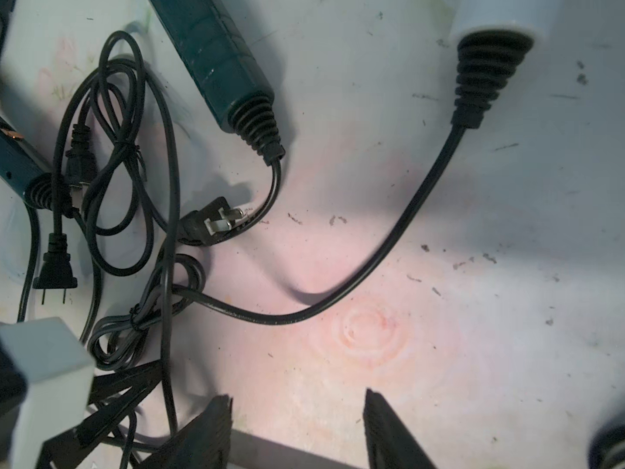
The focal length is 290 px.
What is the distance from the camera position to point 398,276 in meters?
0.15

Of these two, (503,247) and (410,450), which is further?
(503,247)

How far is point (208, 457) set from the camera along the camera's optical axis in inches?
2.71

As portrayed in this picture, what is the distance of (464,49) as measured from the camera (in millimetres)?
118

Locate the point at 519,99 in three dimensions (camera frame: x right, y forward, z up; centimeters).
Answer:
(8.5, 13.1, 5.2)

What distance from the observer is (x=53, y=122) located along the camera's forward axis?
23.5 centimetres

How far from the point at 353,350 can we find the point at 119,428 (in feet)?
0.71

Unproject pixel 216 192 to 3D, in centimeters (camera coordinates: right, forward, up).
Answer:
(-6.2, 18.4, 2.5)

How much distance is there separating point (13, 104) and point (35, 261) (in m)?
0.14

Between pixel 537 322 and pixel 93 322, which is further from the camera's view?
pixel 93 322

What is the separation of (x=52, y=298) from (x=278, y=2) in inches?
11.69

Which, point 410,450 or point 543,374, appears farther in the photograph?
point 543,374

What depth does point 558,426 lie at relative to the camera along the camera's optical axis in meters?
0.13

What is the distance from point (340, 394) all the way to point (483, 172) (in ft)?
0.42

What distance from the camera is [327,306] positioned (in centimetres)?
15.9

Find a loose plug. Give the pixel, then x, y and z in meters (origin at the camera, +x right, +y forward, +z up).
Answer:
(216, 224), at (-0.055, 0.164, 0.005)

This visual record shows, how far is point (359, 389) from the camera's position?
16.1cm

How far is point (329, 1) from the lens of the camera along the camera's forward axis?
0.15m
